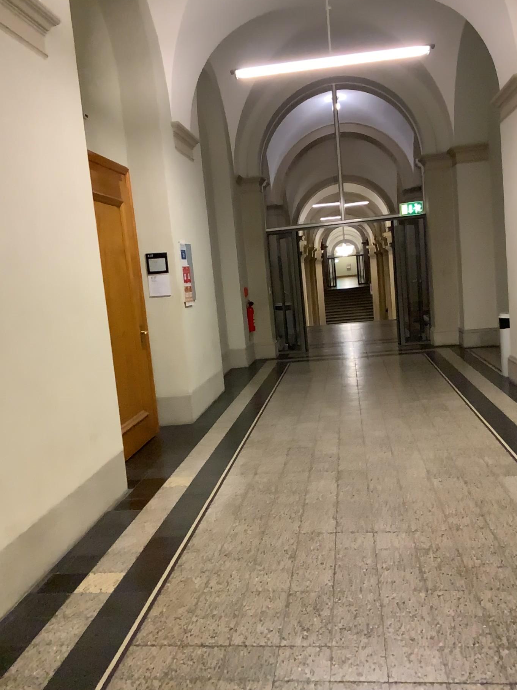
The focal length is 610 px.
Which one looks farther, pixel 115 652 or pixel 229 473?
pixel 229 473

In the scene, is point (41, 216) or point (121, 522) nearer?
point (41, 216)

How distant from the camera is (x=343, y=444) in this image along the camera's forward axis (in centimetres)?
485

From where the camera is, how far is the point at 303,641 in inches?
93.1

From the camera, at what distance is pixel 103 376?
158 inches

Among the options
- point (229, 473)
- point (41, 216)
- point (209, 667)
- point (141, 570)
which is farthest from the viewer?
point (229, 473)

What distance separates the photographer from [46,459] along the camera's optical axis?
10.6 feet

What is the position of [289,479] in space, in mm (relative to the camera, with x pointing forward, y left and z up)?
(4190, -212, -924)

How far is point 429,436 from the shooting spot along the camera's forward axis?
191 inches

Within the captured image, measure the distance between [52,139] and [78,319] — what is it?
1.05 m

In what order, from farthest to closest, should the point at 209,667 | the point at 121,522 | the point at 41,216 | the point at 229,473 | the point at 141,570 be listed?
the point at 229,473, the point at 121,522, the point at 41,216, the point at 141,570, the point at 209,667

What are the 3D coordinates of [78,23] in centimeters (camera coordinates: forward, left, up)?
(398, 119, 213)

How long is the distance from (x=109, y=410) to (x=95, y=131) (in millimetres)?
1921

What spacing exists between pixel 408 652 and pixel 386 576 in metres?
0.55

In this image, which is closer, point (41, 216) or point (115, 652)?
point (115, 652)

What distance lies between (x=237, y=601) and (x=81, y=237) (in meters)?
2.34

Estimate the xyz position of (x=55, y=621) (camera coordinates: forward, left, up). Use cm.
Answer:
(264, 88, -120)

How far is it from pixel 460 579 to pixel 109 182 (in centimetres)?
330

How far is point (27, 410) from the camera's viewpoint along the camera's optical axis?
3.05 metres

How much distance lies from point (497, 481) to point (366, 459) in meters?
0.96

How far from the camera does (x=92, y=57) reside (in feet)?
13.7

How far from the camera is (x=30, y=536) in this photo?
2.98 metres

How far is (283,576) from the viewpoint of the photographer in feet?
9.43
